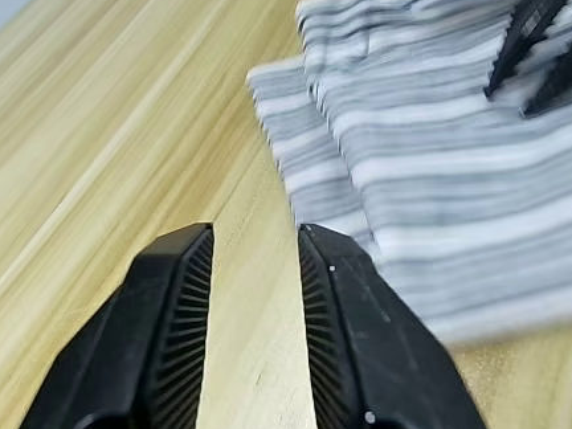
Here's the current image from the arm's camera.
Which of the point at (154, 302) and the point at (536, 175) is at the greater distance from the camera?
the point at (536, 175)
Distance from the point at (154, 302) to the point at (462, 183)? Roughly is fine.
155 mm
Tell me how much more distant the point at (45, 262) is than the point at (403, 186). Roughly is fine.
76 mm
camera-to-point at (270, 167) minus camera-to-point at (462, 183)? Roughly is fine.
50 mm
Work out how far the point at (233, 191) is from the camera's viewpoint. Roughly is fine.
232 mm
Can you measure the point at (536, 175) to the point at (233, 191)? Roughly is fine.
148 mm
Based on this photo, what's the distance between the point at (270, 167) and the point at (45, 262)? Roughly is fine.
166 mm
